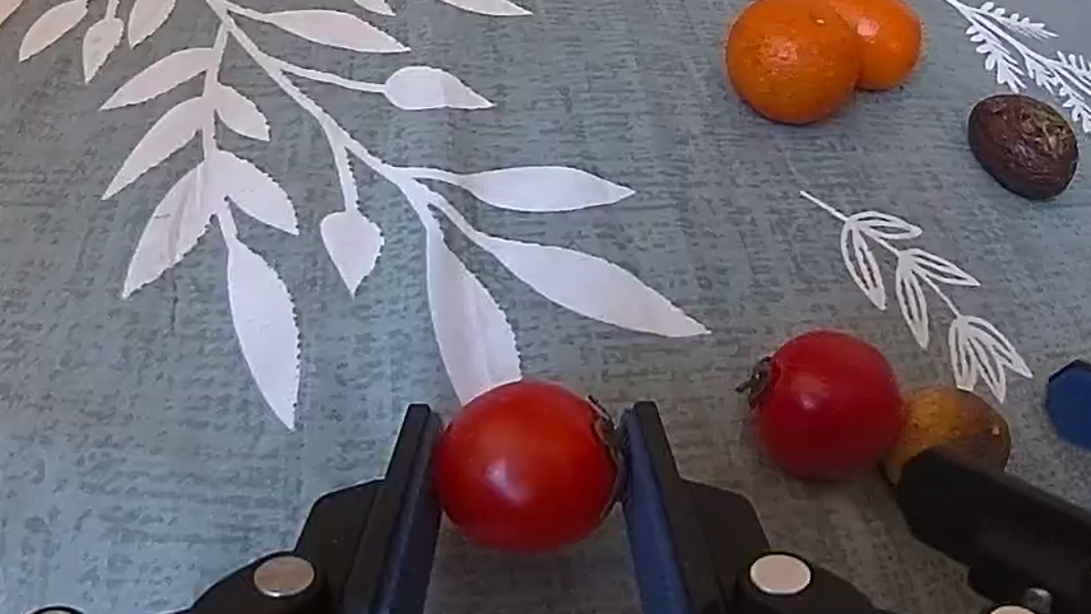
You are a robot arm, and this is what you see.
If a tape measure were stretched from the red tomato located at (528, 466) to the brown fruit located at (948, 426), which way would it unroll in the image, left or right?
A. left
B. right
B. right
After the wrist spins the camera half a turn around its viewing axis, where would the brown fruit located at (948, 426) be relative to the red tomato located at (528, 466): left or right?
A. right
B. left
B. left
